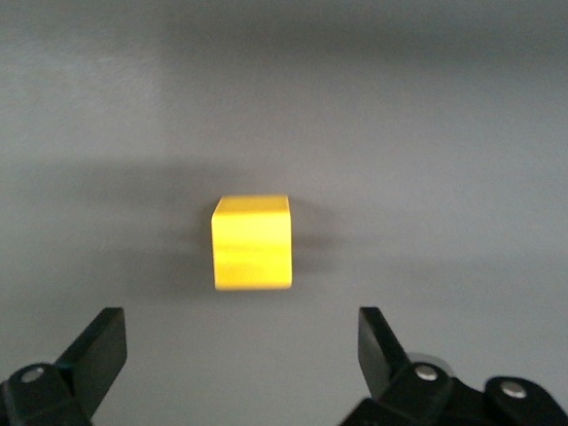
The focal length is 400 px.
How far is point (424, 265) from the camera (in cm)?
30.2
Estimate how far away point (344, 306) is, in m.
0.309
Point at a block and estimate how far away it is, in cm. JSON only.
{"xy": [251, 225], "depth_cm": 24.3}
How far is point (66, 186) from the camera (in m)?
0.295
